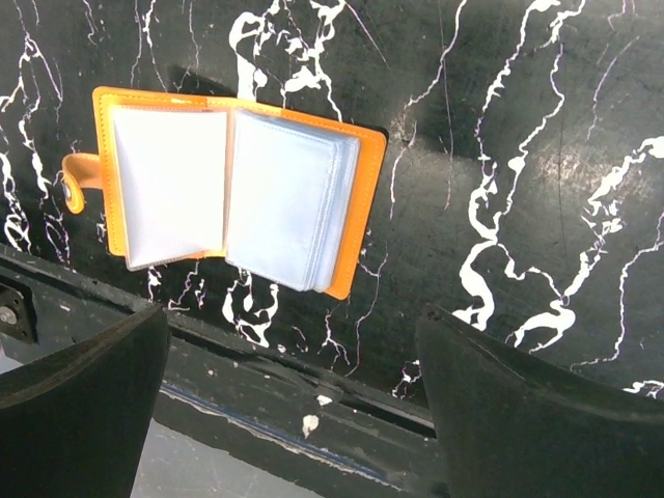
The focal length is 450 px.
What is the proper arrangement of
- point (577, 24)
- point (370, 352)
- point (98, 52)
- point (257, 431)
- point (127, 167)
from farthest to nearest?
point (257, 431), point (370, 352), point (98, 52), point (127, 167), point (577, 24)

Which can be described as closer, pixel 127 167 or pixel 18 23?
pixel 127 167

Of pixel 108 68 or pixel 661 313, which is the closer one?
pixel 661 313

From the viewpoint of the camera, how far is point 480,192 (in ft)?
0.759

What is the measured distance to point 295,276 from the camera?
267mm

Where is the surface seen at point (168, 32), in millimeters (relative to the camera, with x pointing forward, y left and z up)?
(236, 88, 117)

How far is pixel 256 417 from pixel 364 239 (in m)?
0.206

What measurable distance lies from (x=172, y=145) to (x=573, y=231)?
0.208 m

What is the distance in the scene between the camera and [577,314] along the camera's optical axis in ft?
0.813

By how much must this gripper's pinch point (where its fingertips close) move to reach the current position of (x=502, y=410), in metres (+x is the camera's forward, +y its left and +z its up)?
(-0.060, -0.047, -0.011)

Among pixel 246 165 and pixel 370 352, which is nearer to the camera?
pixel 246 165

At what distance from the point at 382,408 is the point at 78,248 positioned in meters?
0.262

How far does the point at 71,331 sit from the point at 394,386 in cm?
30.0

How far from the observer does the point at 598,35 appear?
18.9cm

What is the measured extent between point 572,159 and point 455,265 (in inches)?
3.01

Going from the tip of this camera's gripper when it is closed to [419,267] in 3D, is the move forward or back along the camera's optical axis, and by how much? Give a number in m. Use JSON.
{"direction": "forward", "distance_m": 0.113}

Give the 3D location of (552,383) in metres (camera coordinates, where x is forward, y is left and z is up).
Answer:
(0.084, -0.040, -0.024)

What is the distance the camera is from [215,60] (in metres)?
0.236

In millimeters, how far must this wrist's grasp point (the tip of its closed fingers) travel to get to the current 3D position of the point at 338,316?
150

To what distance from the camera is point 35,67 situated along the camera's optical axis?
0.884ft

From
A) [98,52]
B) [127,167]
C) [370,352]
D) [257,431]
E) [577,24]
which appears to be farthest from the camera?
[257,431]

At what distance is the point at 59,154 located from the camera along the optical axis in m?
0.298

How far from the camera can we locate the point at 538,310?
0.253 meters

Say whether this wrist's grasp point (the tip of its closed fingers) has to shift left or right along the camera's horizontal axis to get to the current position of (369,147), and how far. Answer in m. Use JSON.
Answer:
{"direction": "right", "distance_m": 0.033}

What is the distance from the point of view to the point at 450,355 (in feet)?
0.384

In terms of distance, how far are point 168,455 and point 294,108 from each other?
0.383m

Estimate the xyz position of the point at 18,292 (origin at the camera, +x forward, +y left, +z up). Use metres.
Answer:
(0.385, 0.286, -0.039)
